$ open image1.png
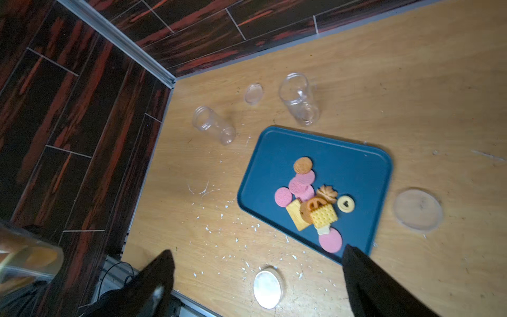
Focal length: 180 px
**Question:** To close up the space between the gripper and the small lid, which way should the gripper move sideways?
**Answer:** Right

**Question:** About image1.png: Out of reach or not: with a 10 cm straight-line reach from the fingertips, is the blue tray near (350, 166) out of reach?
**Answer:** Yes

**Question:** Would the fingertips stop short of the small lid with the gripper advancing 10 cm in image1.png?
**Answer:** Yes

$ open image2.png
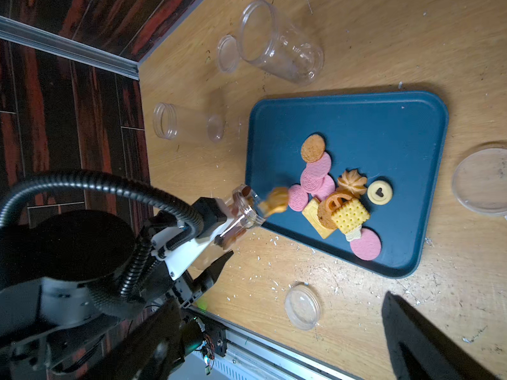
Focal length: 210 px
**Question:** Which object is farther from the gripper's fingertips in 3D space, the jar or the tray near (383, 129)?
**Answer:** The tray

